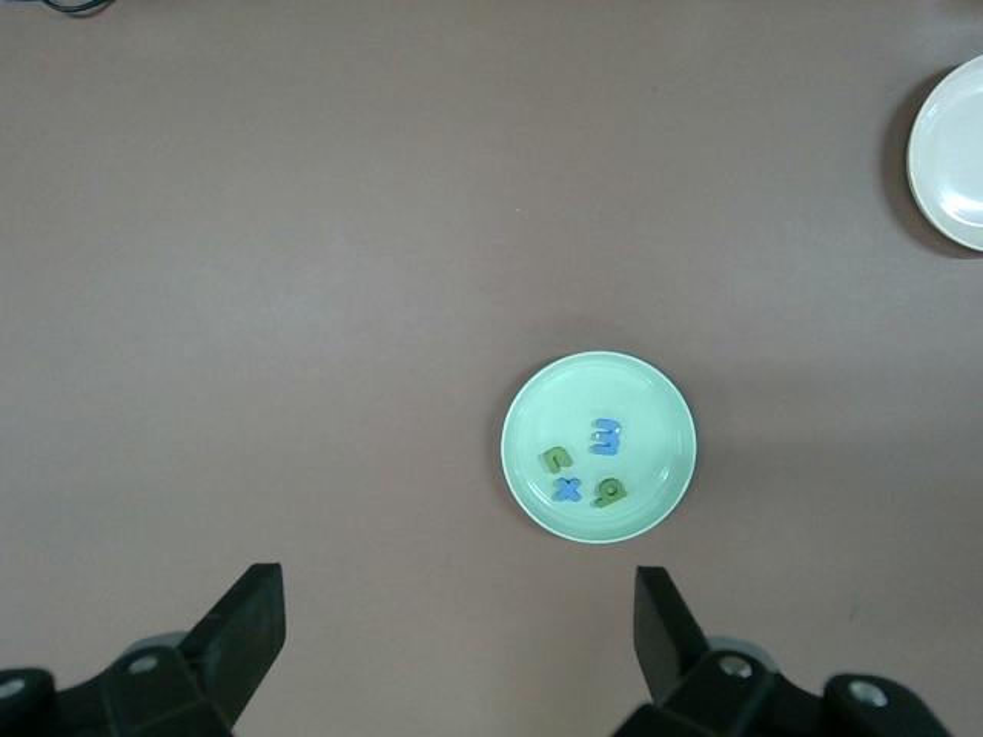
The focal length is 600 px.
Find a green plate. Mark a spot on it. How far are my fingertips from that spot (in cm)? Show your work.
Where the fingertips would meet: pixel (459, 600), depth ≈ 16.4 cm
Green plate: pixel (599, 433), depth ≈ 63.1 cm
Ahead = object depth - fingertip depth = 63.1 - 16.4 = 46.7 cm
Right of the fingertips ≈ 12.0 cm
Down from the fingertips ≈ 0.0 cm
Total distance = √(ahead² + right² + down²) = √(46.7² + 12.0² + 0.0²) = 48.2 cm
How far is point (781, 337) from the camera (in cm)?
62.8
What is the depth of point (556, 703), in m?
0.659
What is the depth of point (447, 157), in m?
0.618
